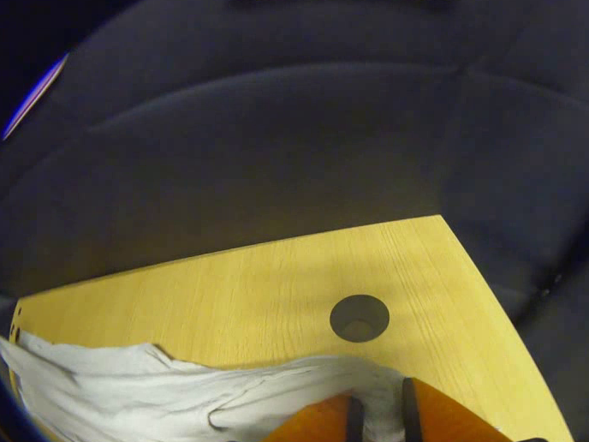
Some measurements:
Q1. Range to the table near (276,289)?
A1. Roughly 263 millimeters.

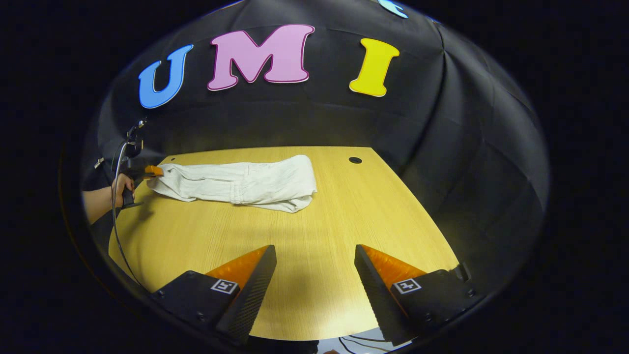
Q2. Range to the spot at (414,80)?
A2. Roughly 447 millimeters.

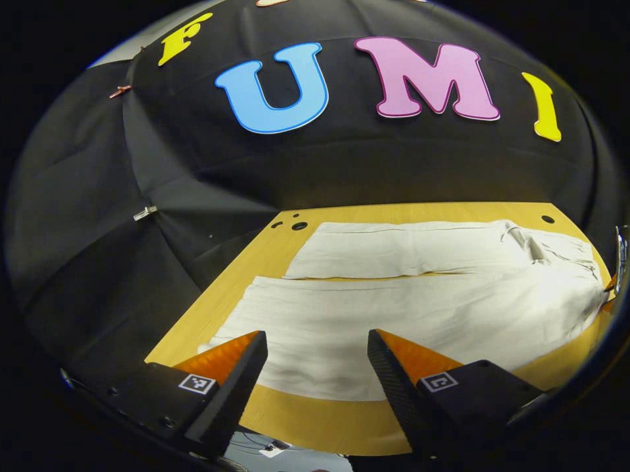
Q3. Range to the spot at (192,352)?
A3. Roughly 302 millimeters.

